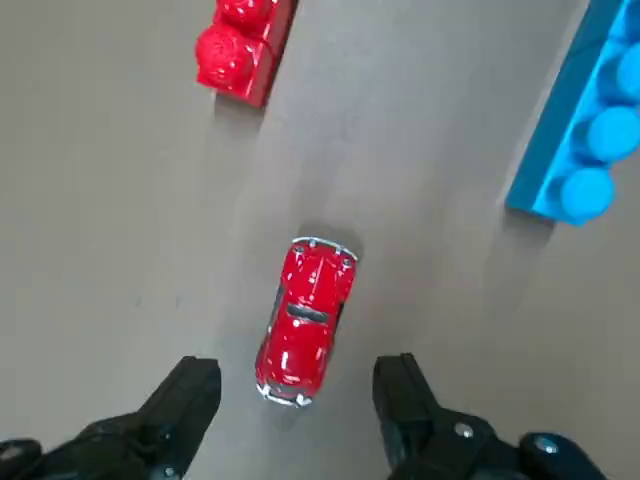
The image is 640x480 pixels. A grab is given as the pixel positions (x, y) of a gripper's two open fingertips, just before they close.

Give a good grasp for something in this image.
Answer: [[261, 308], [349, 333]]

